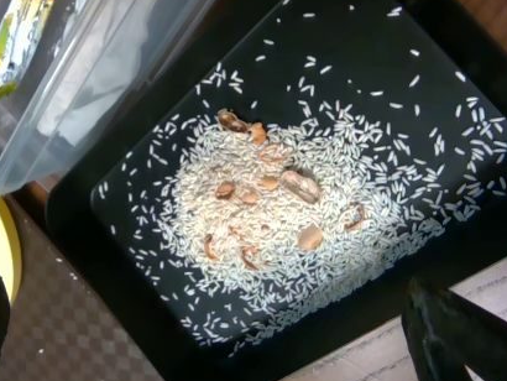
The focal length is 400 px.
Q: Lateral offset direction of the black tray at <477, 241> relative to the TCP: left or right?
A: Right.
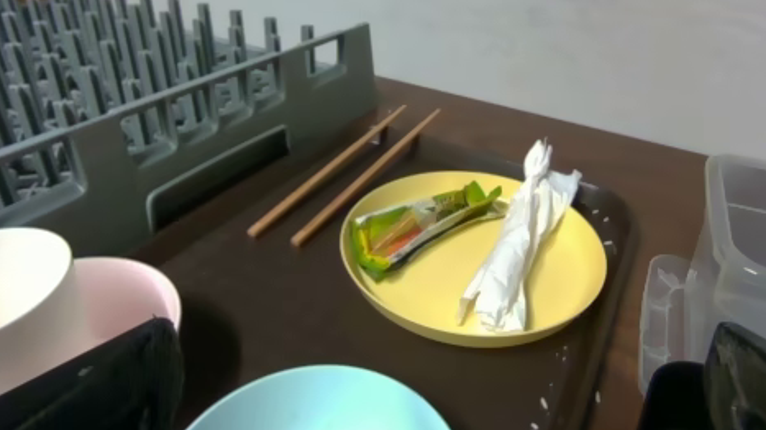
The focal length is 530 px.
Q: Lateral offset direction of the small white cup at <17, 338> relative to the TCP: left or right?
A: Left.
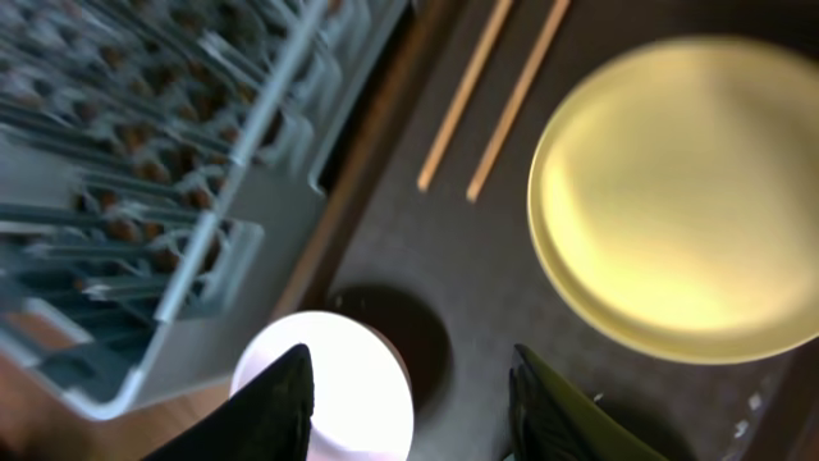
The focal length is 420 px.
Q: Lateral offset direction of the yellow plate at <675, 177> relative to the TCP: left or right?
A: Right.
